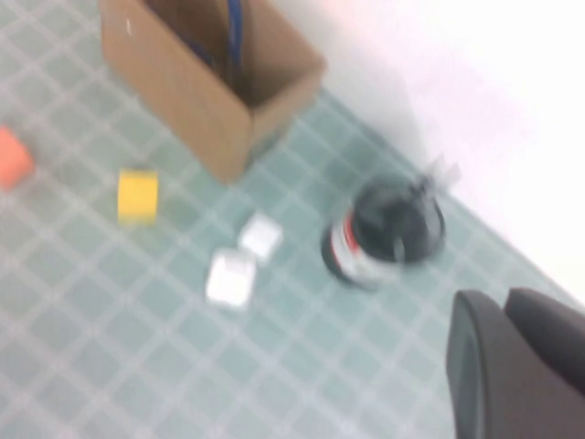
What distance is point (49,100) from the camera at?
about 21.8 in

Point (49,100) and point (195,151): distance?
about 5.9 in

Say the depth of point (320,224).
about 23.1 in

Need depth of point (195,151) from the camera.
about 22.4 in

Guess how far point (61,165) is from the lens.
about 21.0 in

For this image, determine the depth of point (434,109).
about 22.0 in

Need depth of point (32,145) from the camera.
about 20.9 in

